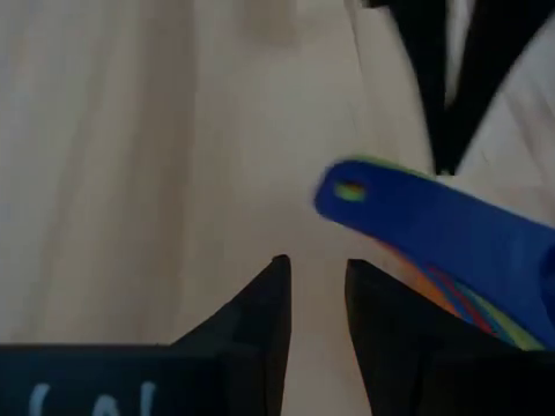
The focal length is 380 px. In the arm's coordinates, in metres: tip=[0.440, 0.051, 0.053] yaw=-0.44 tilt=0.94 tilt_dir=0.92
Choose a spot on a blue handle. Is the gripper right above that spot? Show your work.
Blue handle: pixel (439, 231)
Going straight down, the gripper lands at: (276, 330)
Gap right in the picture ≈ 0.038 m
Gap up in the picture ≈ 0.017 m
Picture right, in the arm's axes = (cos(yaw), sin(yaw)) = (cos(-0.44), sin(-0.44)) = (0.905, -0.426)
Picture up, in the arm's axes = (-sin(yaw), cos(yaw)) = (0.426, 0.905)
Move = gap right × picture right + gap up × picture up = 0.038 × (0.905, -0.426) + 0.017 × (0.426, 0.905) = (0.042, -0.001) m
Target = tip + move = (0.440, 0.051) + (0.042, -0.001) = (0.482, 0.050) m
Length of the move = √(0.042² + (-0.001)²) = 0.042 m
Lined up (within 0.02 m)? 0.042 ≥ 0.02, so no
